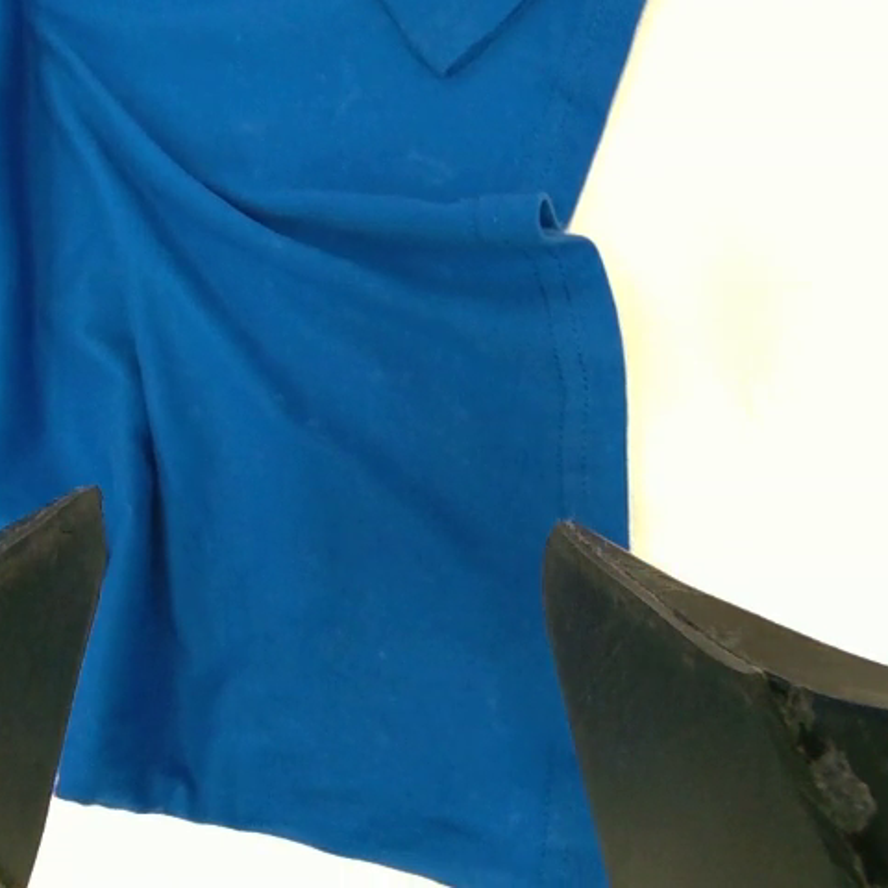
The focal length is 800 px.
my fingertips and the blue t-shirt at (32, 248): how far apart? 0.200 meters
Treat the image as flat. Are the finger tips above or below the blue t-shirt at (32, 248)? below
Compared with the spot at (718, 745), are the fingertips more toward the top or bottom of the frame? top
